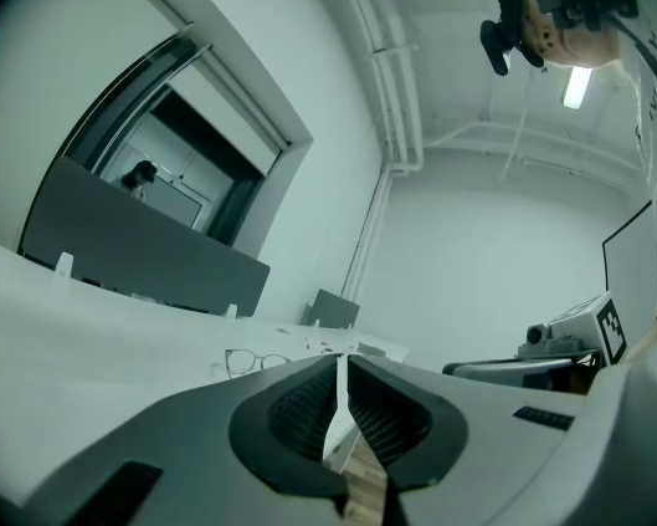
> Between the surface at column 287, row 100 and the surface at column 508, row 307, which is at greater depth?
The surface at column 508, row 307 is the more distant one.
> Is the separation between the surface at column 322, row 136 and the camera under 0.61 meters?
no
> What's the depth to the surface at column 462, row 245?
It's about 1.70 meters away.
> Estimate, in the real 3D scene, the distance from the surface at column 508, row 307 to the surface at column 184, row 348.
My estimate is 2.28 meters.
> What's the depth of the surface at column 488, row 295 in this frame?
1.45 meters or so.
